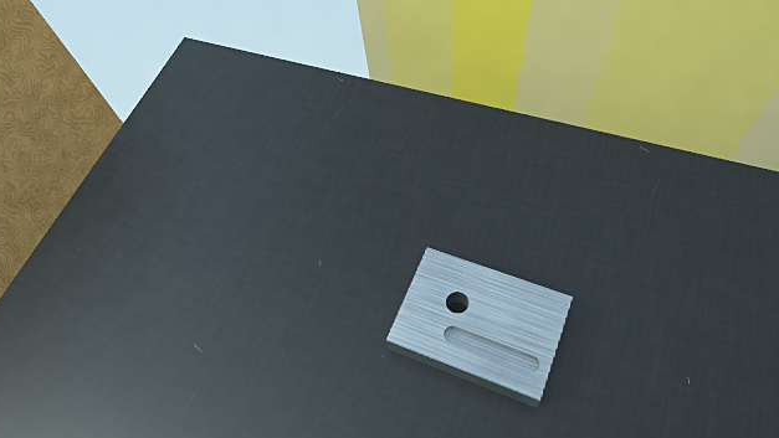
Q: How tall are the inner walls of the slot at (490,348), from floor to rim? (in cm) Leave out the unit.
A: 0.6
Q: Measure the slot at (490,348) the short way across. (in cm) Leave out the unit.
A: 1.1
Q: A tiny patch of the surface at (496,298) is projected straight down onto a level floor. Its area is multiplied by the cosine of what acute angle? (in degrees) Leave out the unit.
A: 0
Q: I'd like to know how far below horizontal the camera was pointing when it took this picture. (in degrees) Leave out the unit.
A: 60
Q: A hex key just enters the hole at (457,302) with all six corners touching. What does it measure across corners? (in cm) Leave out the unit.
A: 1.4
